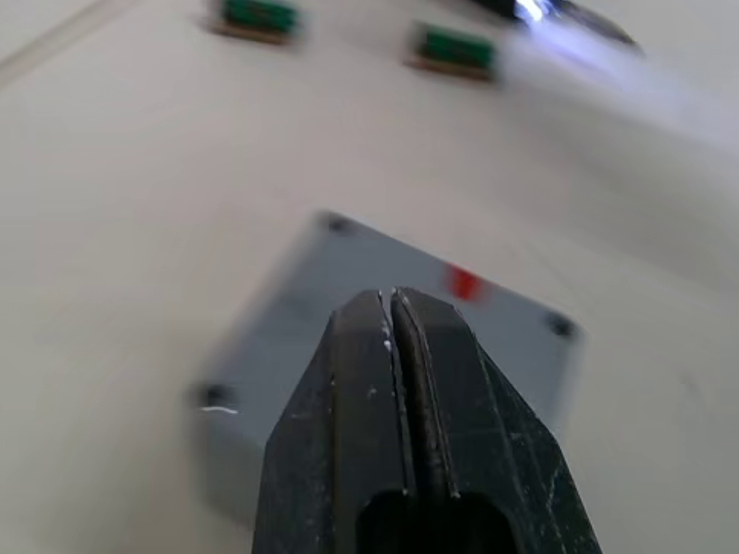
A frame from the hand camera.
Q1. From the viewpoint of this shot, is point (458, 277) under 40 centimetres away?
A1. yes

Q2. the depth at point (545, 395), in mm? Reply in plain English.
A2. The z-distance from the camera to point (545, 395) is 152 millimetres.

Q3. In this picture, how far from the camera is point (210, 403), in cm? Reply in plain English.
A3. The camera is separated from point (210, 403) by 13.4 centimetres.

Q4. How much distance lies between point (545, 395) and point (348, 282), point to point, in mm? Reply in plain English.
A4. The real-world distance between point (545, 395) and point (348, 282) is approximately 57 millimetres.

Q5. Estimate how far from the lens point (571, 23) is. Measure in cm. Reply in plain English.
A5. Relative to the camera, point (571, 23) sits at a depth of 40.0 centimetres.

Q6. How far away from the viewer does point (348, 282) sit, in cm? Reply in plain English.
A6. From the viewpoint of this photo, point (348, 282) is 16.2 centimetres away.

